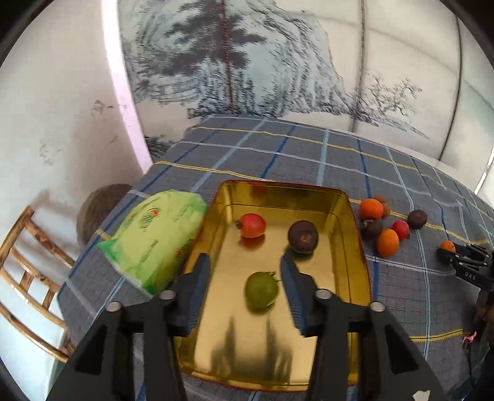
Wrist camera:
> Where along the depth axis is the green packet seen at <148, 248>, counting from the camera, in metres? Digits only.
0.179
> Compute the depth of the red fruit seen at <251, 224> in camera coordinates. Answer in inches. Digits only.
9.2
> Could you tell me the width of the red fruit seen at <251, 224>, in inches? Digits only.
1.3
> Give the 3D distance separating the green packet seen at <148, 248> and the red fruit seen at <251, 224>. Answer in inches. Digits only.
4.9
